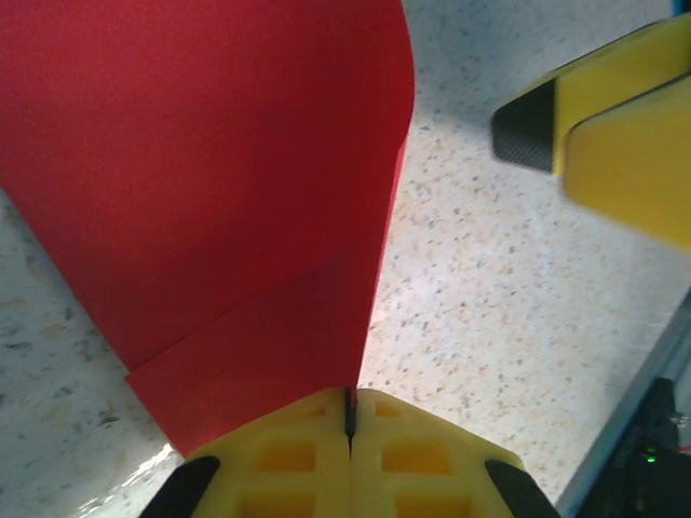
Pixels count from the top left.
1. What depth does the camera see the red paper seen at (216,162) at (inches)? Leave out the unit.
4.4
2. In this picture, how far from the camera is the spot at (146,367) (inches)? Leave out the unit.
4.0
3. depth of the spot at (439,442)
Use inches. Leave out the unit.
2.7
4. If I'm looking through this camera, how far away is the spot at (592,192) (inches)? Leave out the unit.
3.1
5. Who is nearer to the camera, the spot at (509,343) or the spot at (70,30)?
spot at (70,30)
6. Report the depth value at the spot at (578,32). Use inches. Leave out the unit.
10.2
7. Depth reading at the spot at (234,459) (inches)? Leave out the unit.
2.4
